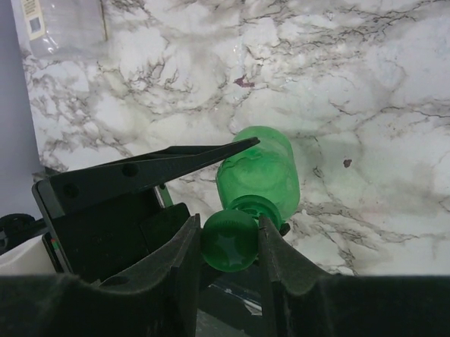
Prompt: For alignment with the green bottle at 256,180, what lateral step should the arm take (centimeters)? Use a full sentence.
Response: For the fingers to line up with the green bottle at 256,180, the hand should shift 1.4 centimeters right.

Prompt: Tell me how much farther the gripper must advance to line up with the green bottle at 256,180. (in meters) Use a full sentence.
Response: The forward distance from the fingertips along the approach axis to the green bottle at 256,180 is 0.044 meters.

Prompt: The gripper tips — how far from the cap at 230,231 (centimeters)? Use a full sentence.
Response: The cap at 230,231 is located 1.0 centimeters from the end effector's fingertips.

